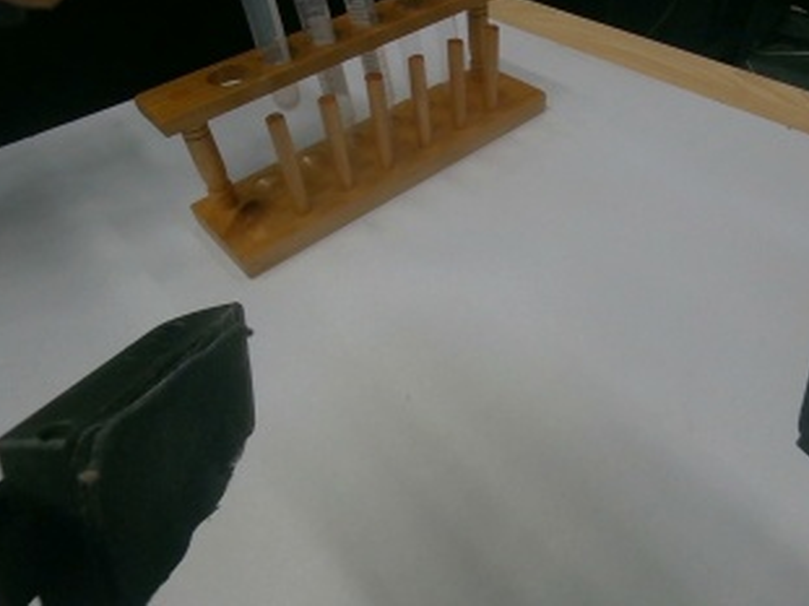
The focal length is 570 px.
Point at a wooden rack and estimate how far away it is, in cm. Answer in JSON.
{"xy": [266, 214], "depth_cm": 32.2}
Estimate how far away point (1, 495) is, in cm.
5.7
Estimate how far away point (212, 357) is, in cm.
7.6
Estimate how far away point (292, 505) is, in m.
0.22
